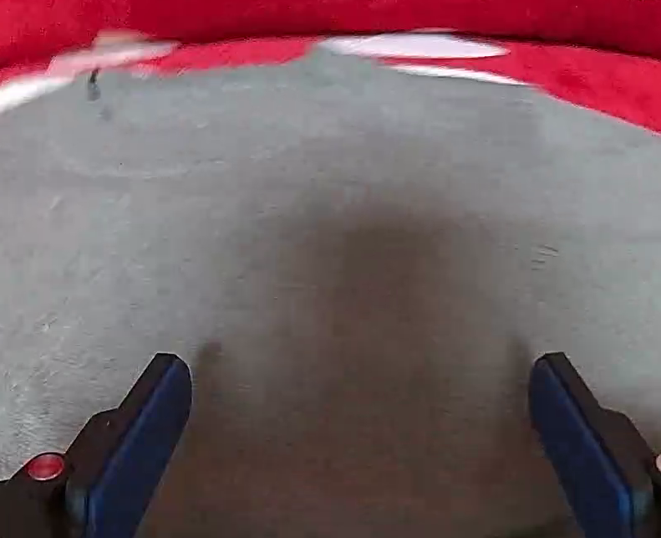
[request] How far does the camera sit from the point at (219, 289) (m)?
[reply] It's about 0.167 metres away.
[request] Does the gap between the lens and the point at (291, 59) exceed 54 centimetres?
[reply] no
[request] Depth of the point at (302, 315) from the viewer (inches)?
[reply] Close to 6.2 inches.
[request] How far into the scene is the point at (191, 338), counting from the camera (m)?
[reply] Close to 0.157 metres.
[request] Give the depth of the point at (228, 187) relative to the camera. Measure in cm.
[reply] Somewhere near 19.4 centimetres.
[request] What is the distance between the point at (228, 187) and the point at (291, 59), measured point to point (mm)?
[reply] Approximately 97 millimetres.
